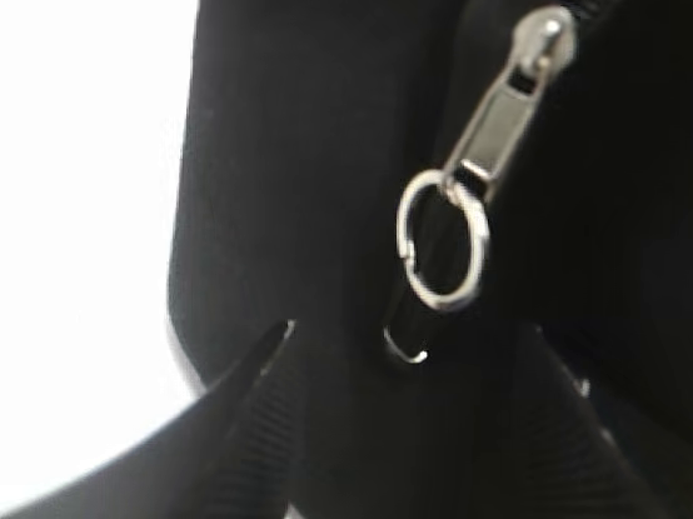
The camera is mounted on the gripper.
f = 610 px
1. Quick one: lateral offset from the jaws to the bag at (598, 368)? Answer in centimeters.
3 cm to the right
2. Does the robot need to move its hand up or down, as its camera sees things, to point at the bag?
Up
